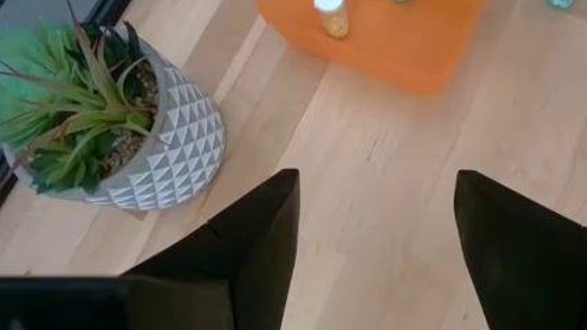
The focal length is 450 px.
How far must the end effector move forward until its tips are level with the potted plant seen at (x=104, y=124) in metres? Just the number.
0.178
Determine the axial distance between the fingertips and the orange bin seen at (x=404, y=45). I need it in metres. Just the number.
0.343
pointing line of jaws within 0.027 m of the orange bin seen at (x=404, y=45)
(yes/no)
no
What lateral offset separates the potted plant seen at (x=104, y=124) from the gripper's fingertips in metres?
0.163 left
